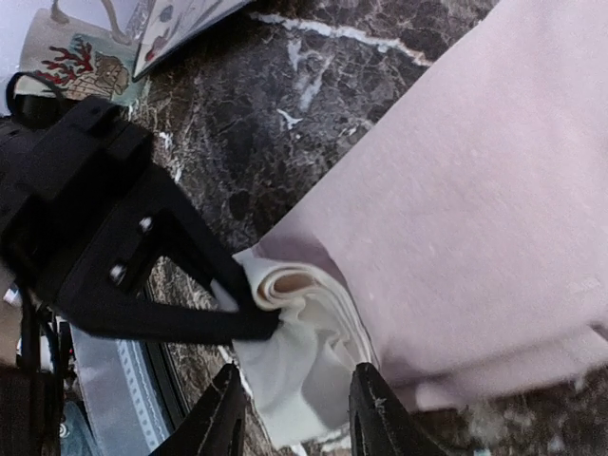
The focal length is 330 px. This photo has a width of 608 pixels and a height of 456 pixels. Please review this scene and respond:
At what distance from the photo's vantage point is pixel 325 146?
129mm

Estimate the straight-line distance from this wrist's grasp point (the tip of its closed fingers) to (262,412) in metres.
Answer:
0.030

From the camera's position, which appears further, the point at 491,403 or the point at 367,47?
the point at 367,47

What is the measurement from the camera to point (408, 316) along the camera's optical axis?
0.100 m

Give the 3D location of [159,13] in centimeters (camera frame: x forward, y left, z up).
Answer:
(26.6, 14.0, 22.1)

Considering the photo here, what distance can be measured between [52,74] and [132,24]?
0.327 ft

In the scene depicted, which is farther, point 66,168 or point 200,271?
point 200,271

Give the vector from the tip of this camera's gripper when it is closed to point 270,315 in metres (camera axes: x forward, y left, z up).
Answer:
(0.031, 0.010, 0.018)

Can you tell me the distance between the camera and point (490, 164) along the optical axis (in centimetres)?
8.4

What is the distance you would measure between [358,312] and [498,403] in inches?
2.32

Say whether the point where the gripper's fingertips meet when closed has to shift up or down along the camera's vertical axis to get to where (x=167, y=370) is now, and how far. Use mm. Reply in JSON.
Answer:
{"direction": "down", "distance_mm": 58}

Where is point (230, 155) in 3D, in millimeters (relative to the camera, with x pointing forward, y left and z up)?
(174, 36, 40)

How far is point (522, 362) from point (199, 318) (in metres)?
0.107

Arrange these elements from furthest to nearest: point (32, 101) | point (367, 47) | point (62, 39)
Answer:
point (32, 101)
point (62, 39)
point (367, 47)

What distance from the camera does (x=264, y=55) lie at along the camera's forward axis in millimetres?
160

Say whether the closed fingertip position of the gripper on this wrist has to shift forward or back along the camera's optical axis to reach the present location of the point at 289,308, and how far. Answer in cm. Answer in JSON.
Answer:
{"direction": "forward", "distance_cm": 3.0}

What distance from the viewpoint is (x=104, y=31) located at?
245 mm

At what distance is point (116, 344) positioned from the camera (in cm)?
30.7

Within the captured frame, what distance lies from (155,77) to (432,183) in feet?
0.945

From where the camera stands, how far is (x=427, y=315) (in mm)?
96

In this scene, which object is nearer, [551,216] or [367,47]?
[551,216]

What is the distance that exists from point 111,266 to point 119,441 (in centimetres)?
41.6

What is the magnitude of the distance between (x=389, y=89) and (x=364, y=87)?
0.038 feet

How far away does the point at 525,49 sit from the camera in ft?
0.242

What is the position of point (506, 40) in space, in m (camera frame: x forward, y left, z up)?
(0.078, -0.069, 0.061)

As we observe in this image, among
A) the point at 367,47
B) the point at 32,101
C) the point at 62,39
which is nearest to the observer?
the point at 367,47

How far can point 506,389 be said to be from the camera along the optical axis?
7.5cm
